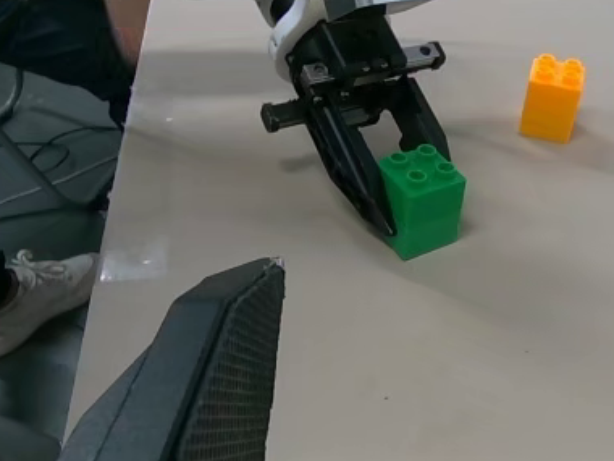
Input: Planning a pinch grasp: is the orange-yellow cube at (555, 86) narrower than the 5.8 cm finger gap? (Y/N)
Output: Y
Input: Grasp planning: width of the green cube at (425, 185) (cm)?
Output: 3.2 cm
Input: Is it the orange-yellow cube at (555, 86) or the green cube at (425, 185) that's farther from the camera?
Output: the orange-yellow cube
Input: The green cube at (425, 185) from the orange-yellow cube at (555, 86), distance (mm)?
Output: 124 mm
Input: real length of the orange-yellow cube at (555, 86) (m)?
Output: 0.045 m
